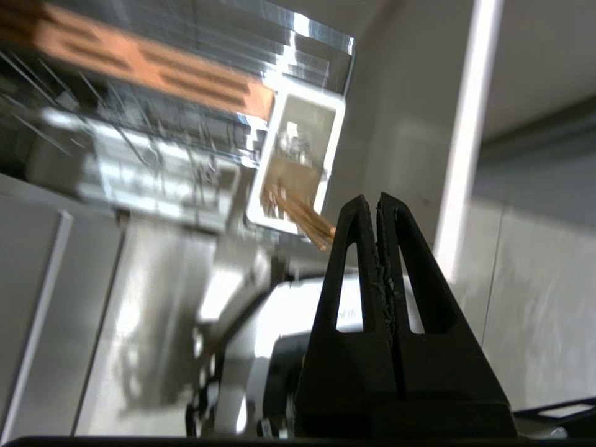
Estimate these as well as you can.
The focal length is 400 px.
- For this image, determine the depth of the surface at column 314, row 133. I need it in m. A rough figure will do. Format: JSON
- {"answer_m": 0.49}
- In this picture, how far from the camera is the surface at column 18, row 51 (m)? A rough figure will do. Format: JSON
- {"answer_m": 0.47}
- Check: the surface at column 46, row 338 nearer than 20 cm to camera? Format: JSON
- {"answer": false}
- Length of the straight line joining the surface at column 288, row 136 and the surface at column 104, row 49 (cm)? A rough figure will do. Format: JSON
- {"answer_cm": 22}
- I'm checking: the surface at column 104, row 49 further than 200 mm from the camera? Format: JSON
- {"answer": true}
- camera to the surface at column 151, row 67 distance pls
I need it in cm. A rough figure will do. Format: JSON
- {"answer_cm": 46}
